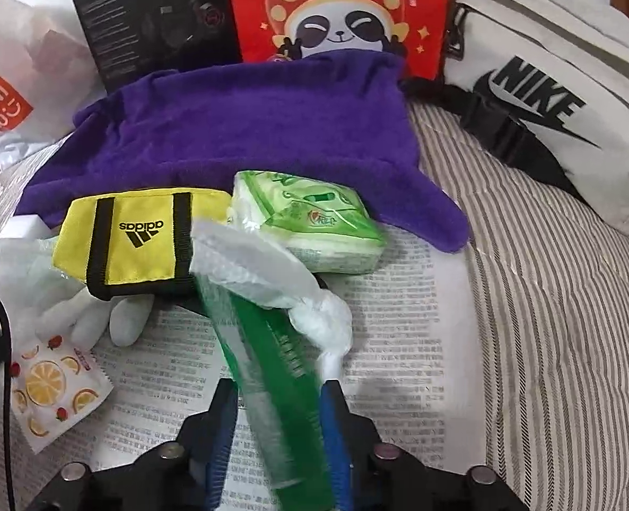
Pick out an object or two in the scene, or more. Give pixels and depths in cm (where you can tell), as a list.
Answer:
- white Nike bag (553,103)
- knotted white plastic bag (272,274): 13.3 cm
- long green packet (277,385): 11.3 cm
- green tissue pack (315,215): 16.2 cm
- fruit-print sachet (49,390): 11.8 cm
- newspaper (399,327): 15.7 cm

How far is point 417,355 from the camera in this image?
0.481 feet

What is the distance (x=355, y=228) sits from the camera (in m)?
0.164

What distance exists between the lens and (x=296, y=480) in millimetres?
107

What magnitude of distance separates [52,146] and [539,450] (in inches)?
23.63

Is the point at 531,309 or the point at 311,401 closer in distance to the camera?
the point at 311,401

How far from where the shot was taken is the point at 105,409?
5.10 inches

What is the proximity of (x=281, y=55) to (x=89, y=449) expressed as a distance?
1.295ft

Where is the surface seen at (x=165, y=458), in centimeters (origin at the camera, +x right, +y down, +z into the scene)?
(-3.6, 4.9, 6.3)

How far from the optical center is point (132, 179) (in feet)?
0.658

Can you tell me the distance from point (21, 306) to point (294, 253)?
16.1 centimetres

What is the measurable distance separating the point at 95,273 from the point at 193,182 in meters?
0.090

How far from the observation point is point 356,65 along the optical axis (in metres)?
0.303

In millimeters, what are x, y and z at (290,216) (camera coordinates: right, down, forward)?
(-11, -19, 159)

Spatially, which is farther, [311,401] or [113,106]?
[113,106]

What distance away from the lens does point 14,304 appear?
0.126 m

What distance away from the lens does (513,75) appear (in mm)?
235

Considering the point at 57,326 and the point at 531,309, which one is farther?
the point at 531,309
